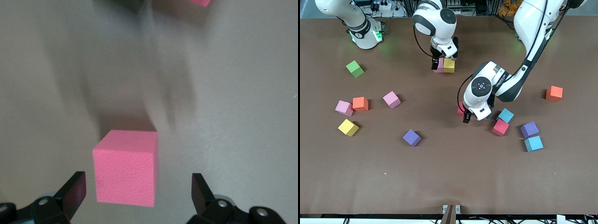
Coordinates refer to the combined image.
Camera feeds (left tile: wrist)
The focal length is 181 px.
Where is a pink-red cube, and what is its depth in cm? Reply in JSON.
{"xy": [126, 167], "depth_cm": 17.1}
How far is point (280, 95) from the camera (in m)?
0.195
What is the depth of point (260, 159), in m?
0.216
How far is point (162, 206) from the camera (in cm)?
24.8
